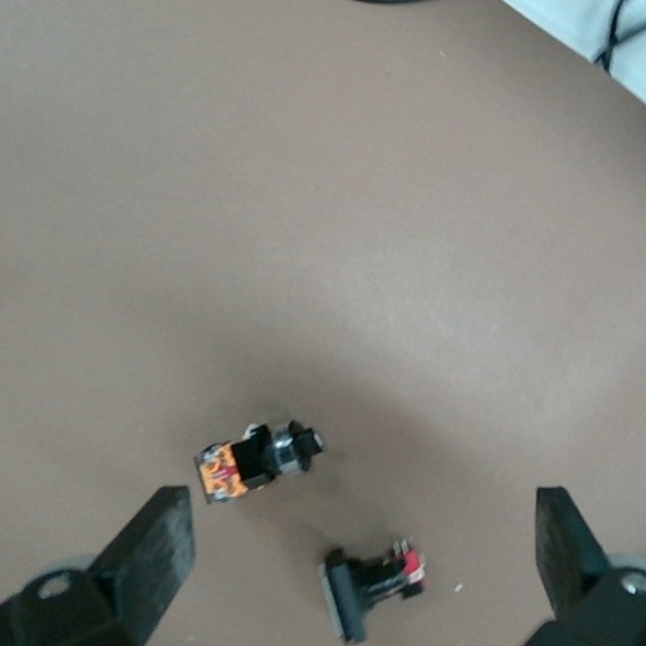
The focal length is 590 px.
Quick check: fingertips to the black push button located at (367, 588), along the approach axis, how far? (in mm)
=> It's 195mm.
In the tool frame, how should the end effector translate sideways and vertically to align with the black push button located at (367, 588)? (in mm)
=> It's 9mm left and 152mm down in the gripper's frame.
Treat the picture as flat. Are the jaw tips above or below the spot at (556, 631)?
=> In the picture, the jaw tips are above the spot at (556, 631).
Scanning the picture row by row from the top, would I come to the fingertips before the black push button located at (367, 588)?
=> Yes.
